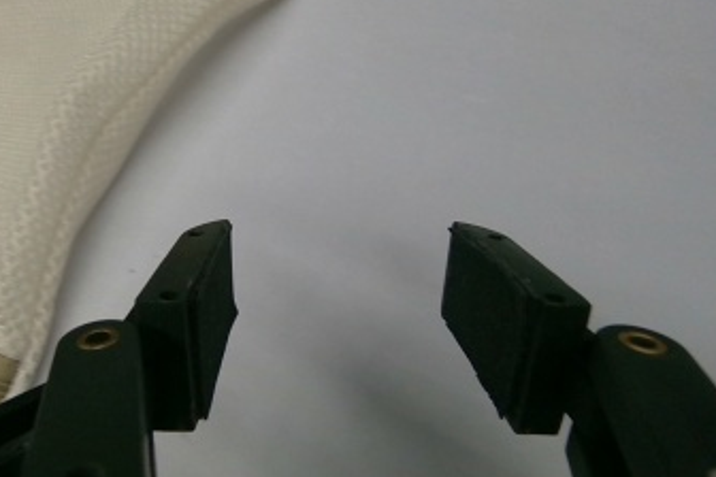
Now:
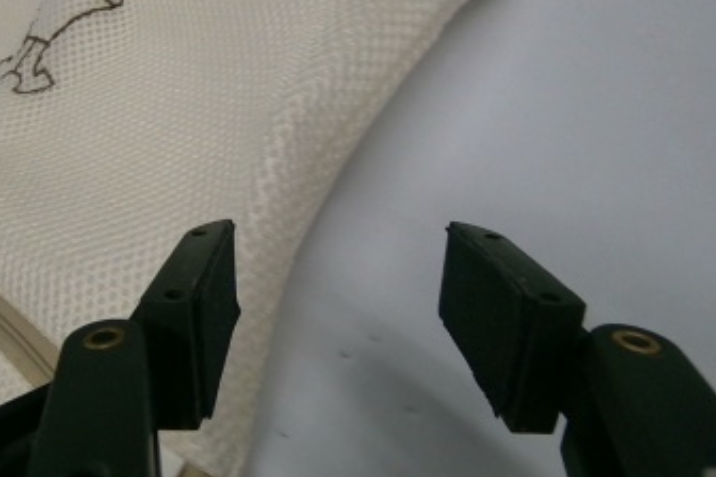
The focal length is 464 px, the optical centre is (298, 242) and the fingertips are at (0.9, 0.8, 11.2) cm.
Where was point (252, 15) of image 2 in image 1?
[78, 33]
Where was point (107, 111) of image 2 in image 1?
out of view
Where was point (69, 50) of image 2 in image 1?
out of view
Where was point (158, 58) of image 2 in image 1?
[6, 74]
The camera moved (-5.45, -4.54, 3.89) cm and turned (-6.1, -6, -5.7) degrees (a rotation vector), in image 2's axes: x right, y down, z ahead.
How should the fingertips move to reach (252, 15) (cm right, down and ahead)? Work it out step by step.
Match in image 1: (78, 33)
Lens distortion: small
Corrected for the turn = (78, 33) rotated by (6.1, 6, 5.7) degrees = (148, -39)
Parallax in x = 148 - 252 = -104 px
Pixels from centre = 148 - 298 = -150 px
Depth = (focal length * move right - pixels from centre * move ahead) / parallax = (464 * (-5.45) - (-150) * 3.89) / (-104) = (-2528.8 - (-583.5)) / (-104) = -1945.3 / (-104) = 18.7 cm
Right of the camera = (x - centre x) * depth / focal length = (252 - 298) * 18.7 / 464 = -1.9 cm
Down from the camera = (y - centre y) * depth / focal length = (15 - 242) * 18.7 / 464 = -9.1 cm
Offset = (right, down, depth) - fingertips = (-1.9, -9.1, 18.7) - (0.9, 0.8, 11.2) = (-2.8, -9.9, 7.5) cm
Between the fingers? no
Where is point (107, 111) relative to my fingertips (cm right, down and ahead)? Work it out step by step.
Match in image 1: out of view, so can't triangulate
Depth ≈ 19.5 cm
Right of the camera = (x - centre x) * depth / focal length = (107 - 298) * 19.5 / 464 = -8.0 cm
Down from the camera = (y - centre y) * depth / focal length = (111 - 242) * 19.5 / 464 = -5.5 cm
Offset = (right, down, depth) - fingertips = (-8.0, -5.5, 19.5) - (0.9, 0.8, 11.2) = (-8.9, -6.3, 8.3) cm
Between the fingers? no
